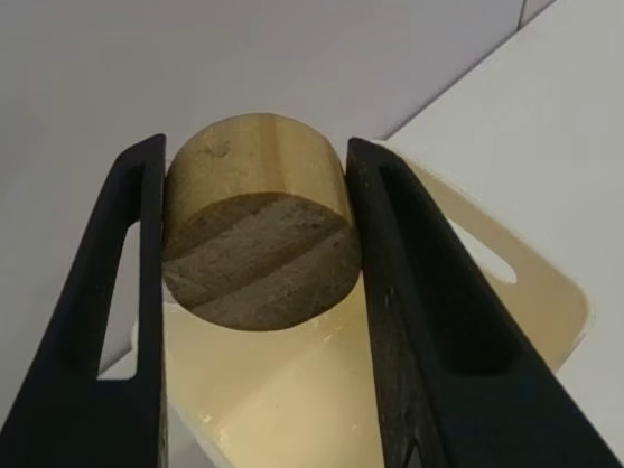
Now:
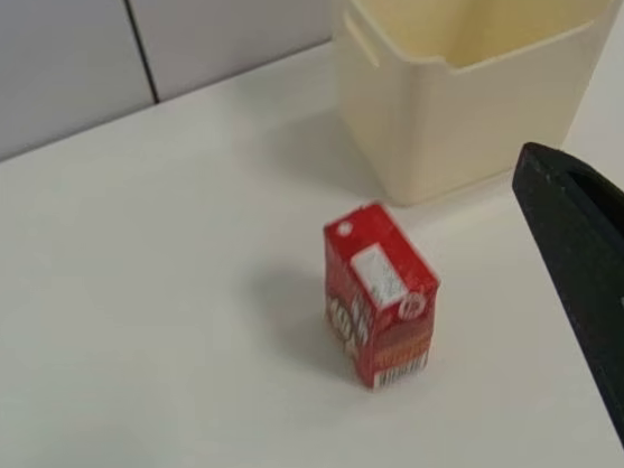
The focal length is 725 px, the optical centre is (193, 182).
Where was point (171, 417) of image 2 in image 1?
out of view
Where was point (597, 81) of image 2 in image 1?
hidden
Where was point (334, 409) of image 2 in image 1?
out of view
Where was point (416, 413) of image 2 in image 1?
out of view
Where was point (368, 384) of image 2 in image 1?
out of view
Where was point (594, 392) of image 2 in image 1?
out of view
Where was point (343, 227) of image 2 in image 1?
out of view
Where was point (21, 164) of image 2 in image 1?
out of view
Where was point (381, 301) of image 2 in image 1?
out of view
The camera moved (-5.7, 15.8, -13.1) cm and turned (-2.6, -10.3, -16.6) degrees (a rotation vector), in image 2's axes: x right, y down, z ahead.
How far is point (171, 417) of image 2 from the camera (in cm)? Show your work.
Match in image 1: out of view, so can't triangulate
Depth by eye: about 37.0 cm
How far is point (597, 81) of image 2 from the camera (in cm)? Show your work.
Match in image 1: hidden, so can't triangulate
Depth by eye: about 45.2 cm
